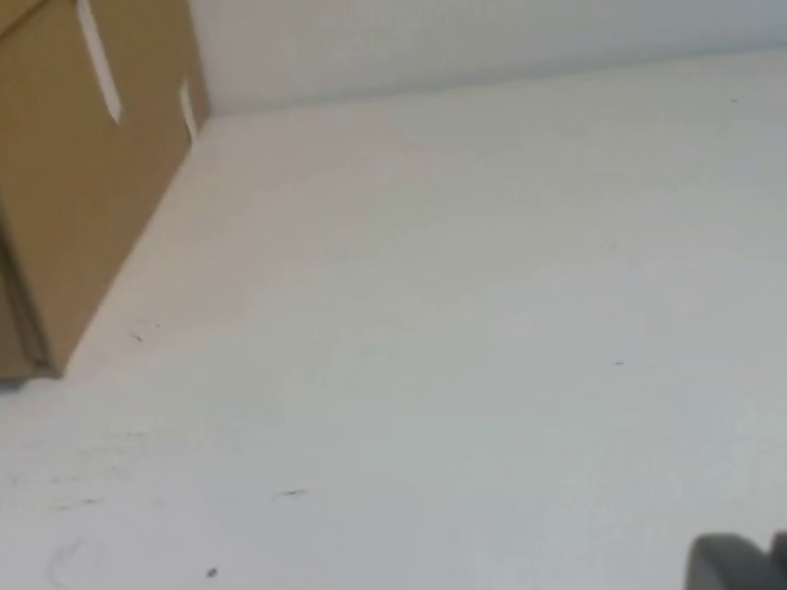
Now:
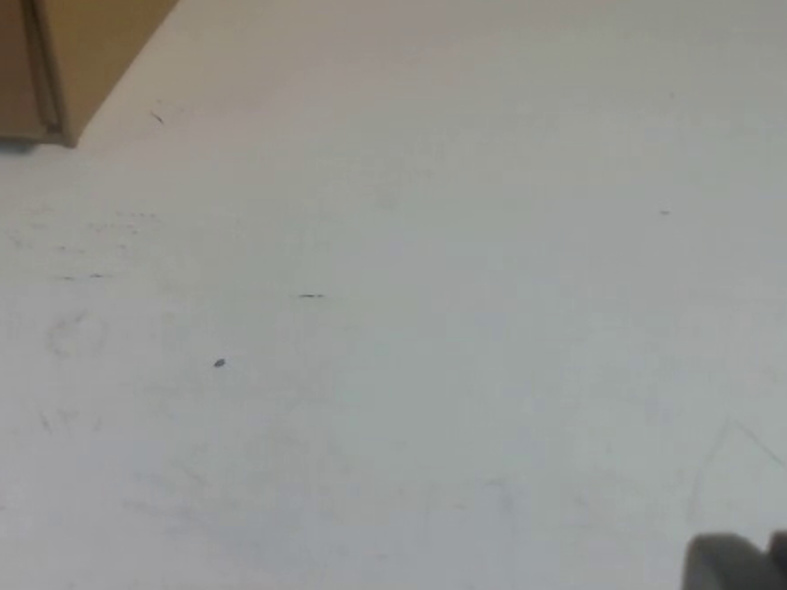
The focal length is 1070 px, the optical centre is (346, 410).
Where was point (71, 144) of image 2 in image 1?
[59, 375]
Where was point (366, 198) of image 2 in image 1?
[338, 387]
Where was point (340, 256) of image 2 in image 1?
[318, 448]
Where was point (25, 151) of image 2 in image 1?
[16, 389]
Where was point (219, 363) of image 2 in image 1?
[211, 573]
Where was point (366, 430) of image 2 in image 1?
out of view
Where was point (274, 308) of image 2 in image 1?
[259, 509]
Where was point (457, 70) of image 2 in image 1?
[411, 251]
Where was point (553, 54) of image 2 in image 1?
[499, 222]
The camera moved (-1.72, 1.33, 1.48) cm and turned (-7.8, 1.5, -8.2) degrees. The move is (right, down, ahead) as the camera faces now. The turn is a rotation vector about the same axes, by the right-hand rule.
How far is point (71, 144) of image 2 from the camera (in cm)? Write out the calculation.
Match in image 1: (59, 375)
Lens distortion: small
Corrected for the turn = (59, 375) rotated by (7.8, -1.5, 8.2) degrees = (42, 183)
Parallax in y = 183 − 144 = 39 px
Pixels from centre = 183 − 410 = -227 px
Depth = (focal length × move down − pixels from centre × move ahead) ÷ parallax = (1070 × 1.33 − (-227) × 1.48) ÷ 39 = (1423.1 − (-335.96)) ÷ 39 = 1759.06 ÷ 39 = 45.1 cm
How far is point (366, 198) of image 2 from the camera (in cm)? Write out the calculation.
Match in image 1: (338, 387)
Lens distortion: small
Corrected for the turn = (338, 387) rotated by (7.8, -1.5, 8.2) degrees = (324, 237)
Parallax in x = 324 − 366 = -42 px
Pixels from centre = 324 − 346 = -22 px
Depth = (focal length × move right − pixels from centre × move ahead) ÷ parallax = (1070 × (-1.72) − (-22) × 1.48) ÷ (-42) = (-1840.4 − (-32.56)) ÷ (-42) = -1807.84 ÷ (-42) = 43.0 cm
